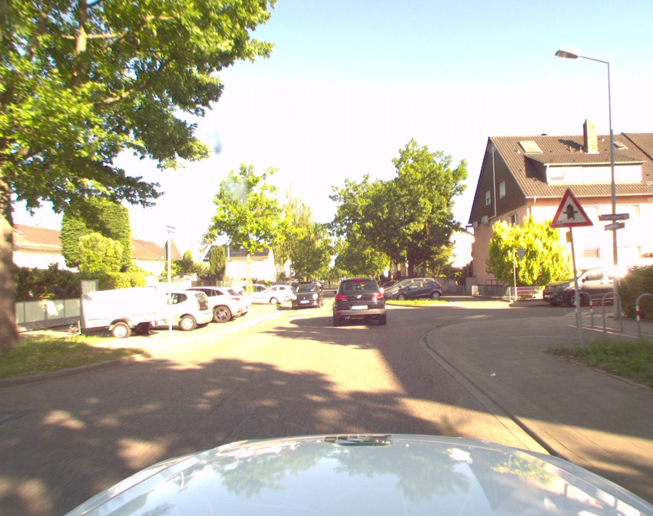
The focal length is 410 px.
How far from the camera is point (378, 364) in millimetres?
7295

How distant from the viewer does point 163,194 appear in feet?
48.2

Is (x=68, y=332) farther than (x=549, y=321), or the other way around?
(x=68, y=332)

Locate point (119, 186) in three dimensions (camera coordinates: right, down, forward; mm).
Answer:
(-5351, -1830, 11176)

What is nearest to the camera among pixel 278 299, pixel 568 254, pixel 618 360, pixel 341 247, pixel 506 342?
pixel 618 360

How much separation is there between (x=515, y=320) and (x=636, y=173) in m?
22.3

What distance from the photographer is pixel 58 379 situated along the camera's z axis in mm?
7482

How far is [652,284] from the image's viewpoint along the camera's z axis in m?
11.4

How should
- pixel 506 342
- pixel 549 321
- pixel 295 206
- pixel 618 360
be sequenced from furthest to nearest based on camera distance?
pixel 295 206 → pixel 549 321 → pixel 506 342 → pixel 618 360

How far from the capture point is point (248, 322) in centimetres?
1828

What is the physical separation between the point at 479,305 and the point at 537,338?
1343 cm

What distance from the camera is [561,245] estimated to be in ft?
74.2

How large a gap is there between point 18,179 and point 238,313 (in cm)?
979

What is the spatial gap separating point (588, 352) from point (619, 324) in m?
5.07

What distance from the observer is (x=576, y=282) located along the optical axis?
60.6 feet

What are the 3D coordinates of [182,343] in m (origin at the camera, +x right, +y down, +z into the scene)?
(-3.96, 2.37, 11.57)

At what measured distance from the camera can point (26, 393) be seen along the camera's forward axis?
643 centimetres

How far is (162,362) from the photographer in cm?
863

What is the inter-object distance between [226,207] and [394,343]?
20564 millimetres

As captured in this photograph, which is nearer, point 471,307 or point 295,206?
point 471,307

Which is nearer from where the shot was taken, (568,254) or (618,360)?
(618,360)

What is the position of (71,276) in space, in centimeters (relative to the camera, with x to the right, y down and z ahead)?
(-1015, 78, 1708)

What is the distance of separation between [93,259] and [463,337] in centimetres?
2347
